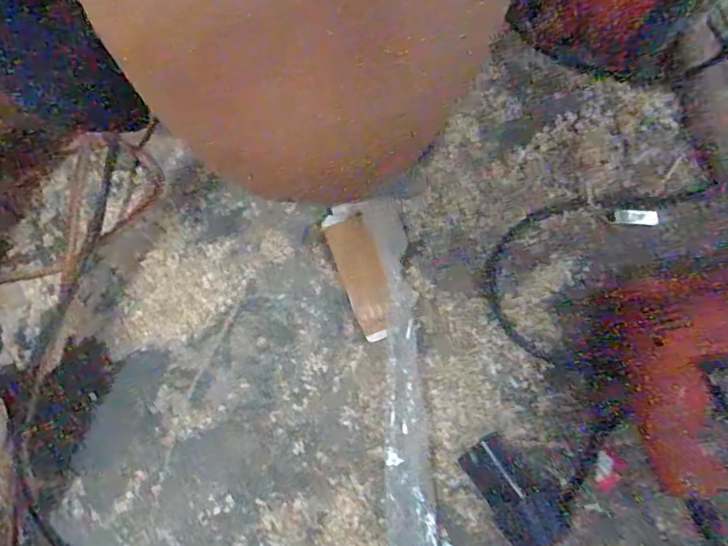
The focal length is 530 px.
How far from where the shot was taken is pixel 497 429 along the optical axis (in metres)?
0.439

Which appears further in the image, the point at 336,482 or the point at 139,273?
the point at 139,273

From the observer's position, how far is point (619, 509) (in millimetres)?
419

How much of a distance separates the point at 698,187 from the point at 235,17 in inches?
18.22

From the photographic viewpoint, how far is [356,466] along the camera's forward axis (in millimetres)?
434

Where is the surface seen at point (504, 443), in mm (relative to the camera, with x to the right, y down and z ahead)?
(114, 138, 434)

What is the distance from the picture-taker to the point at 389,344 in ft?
1.487

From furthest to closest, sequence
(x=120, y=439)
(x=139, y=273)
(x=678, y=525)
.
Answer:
(x=139, y=273), (x=120, y=439), (x=678, y=525)

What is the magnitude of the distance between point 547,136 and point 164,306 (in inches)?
15.53

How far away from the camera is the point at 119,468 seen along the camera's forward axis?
1.441 ft

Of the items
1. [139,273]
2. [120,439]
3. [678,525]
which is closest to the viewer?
[678,525]

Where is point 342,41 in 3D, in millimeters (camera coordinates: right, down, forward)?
(-20, -220, 507)

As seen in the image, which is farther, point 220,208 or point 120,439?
point 220,208

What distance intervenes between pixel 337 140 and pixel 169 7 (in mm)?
203

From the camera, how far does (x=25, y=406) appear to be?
0.455 m

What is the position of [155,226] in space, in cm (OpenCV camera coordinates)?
(-20.0, -4.5, 50.9)

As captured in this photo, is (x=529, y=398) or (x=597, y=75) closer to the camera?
(x=529, y=398)

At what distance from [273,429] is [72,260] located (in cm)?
24.8

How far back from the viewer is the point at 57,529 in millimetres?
422

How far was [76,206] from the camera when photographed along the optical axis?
0.509m

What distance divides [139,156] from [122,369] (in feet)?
0.679

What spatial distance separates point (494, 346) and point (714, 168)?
25.7cm

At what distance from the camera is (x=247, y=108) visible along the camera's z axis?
1.713 feet
